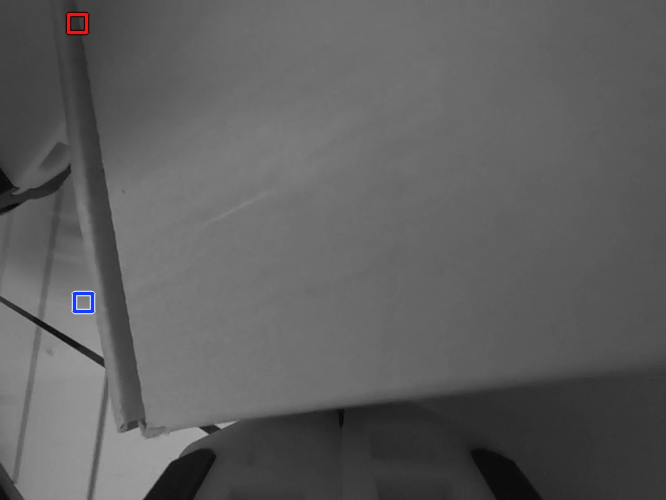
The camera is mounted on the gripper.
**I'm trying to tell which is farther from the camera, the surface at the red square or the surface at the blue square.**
The surface at the blue square.

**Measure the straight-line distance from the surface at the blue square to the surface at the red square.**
171 mm.

